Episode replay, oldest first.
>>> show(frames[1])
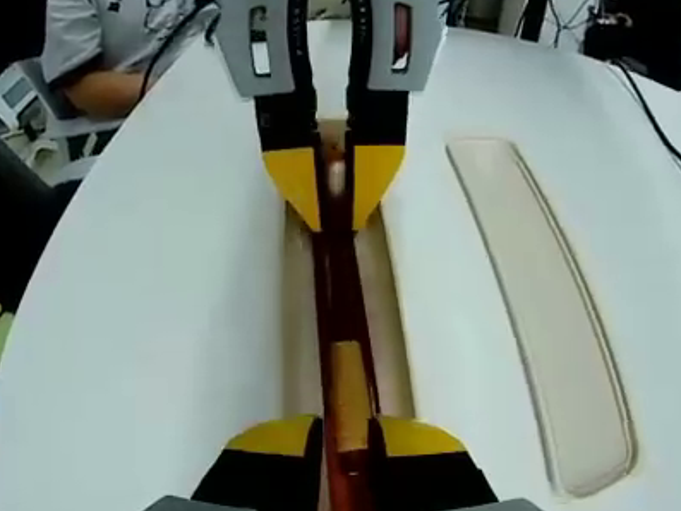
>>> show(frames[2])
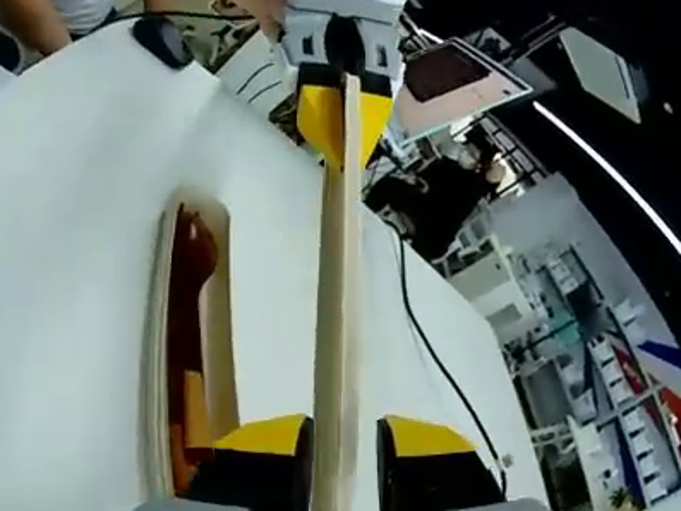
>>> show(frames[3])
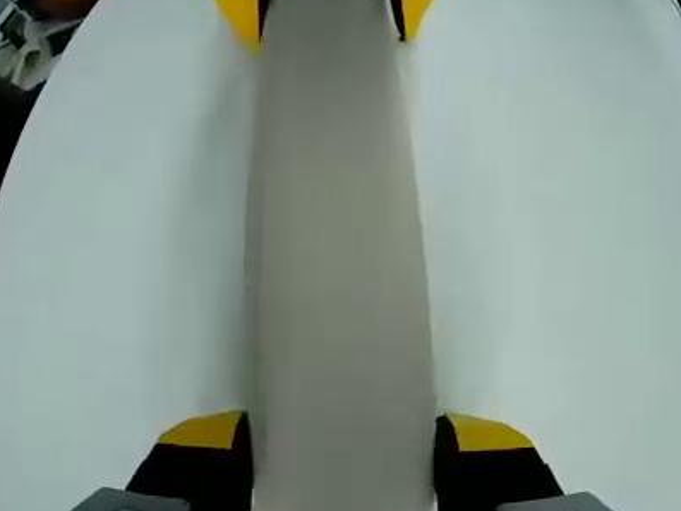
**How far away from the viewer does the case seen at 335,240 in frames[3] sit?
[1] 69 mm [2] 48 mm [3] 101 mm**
3

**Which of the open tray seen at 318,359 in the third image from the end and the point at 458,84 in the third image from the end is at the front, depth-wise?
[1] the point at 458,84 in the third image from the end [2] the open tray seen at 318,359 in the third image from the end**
2

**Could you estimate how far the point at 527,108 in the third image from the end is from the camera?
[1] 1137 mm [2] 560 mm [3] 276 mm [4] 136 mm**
3

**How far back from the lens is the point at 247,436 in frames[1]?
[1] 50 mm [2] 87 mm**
2

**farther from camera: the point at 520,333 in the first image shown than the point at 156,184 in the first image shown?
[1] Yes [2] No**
2

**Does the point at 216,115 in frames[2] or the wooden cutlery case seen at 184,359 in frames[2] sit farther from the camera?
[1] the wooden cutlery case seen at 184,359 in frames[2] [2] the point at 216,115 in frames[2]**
2

